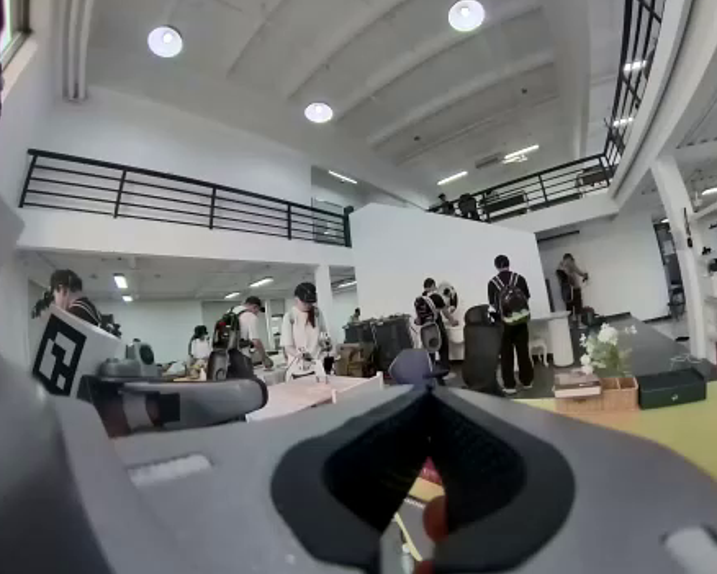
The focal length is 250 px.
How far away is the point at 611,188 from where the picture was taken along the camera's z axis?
282.3 cm

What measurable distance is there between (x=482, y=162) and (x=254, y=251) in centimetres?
702.2

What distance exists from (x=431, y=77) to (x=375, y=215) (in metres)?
3.402

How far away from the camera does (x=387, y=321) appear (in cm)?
440.4

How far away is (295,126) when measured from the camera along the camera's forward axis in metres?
5.227

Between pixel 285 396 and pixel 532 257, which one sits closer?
pixel 285 396

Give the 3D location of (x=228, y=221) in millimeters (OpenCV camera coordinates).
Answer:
(-2335, -1099, 4293)

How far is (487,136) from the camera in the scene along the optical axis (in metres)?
5.722

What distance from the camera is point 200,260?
3.999m

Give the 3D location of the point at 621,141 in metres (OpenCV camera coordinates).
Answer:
(4.538, -2.646, 2.366)

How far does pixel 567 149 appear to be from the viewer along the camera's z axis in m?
5.087

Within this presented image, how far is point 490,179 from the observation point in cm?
684.2

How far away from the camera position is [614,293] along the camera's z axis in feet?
11.752

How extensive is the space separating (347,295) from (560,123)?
25.897 feet

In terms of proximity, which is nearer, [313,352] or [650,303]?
[313,352]

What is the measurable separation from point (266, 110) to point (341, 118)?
1.901m

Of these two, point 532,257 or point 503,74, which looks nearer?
point 532,257

